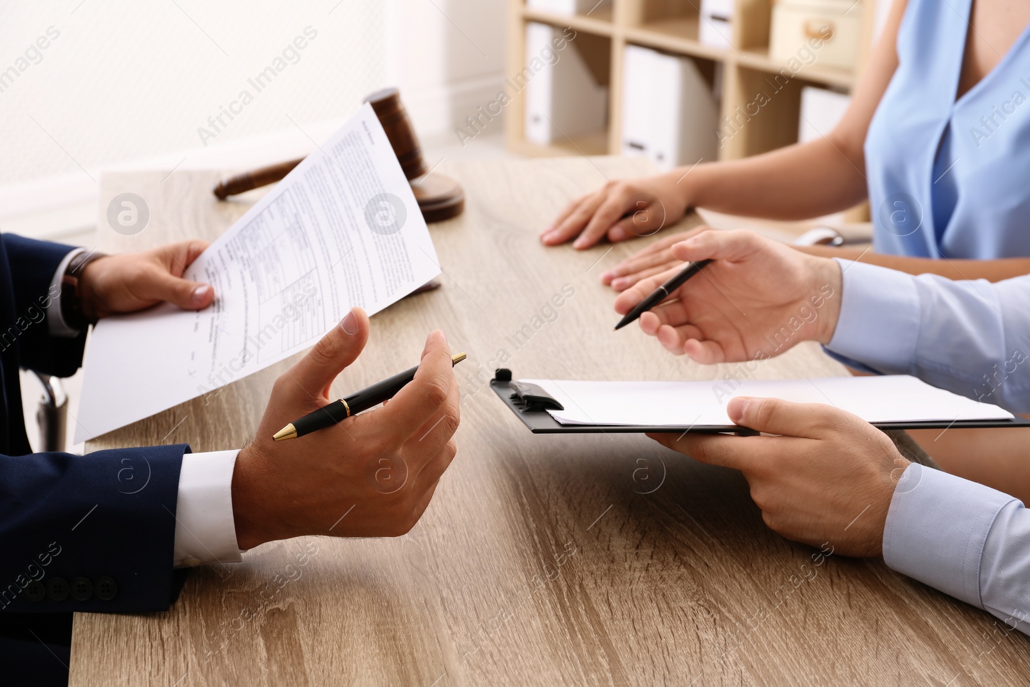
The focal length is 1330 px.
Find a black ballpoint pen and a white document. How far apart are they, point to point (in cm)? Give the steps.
Black ballpoint pen: at (350, 405), depth ~ 71.2 cm
White document: at (718, 396), depth ~ 82.0 cm
Gap across the image ~ 21.3 cm
Depth gap = 82.0 - 71.2 = 10.8 cm
Distance = sqrt(gap across the image**2 + depth gap**2) = sqrt(21.3**2 + 10.8**2) = 23.9 cm
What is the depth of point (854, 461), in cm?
74.3
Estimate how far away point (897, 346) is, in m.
0.92
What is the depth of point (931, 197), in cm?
111.9
